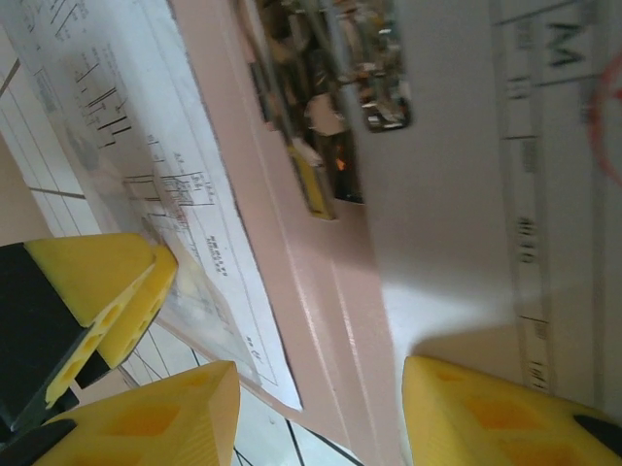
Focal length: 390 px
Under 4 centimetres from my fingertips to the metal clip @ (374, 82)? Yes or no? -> no
